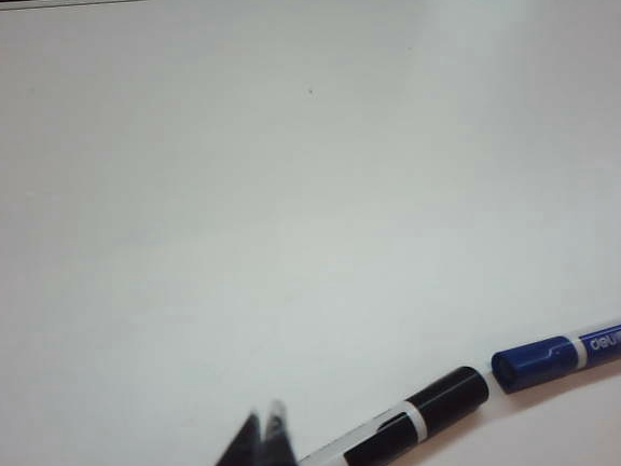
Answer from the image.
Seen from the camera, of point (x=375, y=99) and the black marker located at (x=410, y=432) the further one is point (x=375, y=99).
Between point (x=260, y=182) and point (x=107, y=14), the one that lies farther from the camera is point (x=107, y=14).
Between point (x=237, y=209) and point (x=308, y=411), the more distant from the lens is point (x=237, y=209).
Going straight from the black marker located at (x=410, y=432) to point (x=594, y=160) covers 23.8 cm.
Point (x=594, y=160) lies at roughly 31.7 cm from the camera.
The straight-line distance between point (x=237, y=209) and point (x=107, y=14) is 28.5 cm.
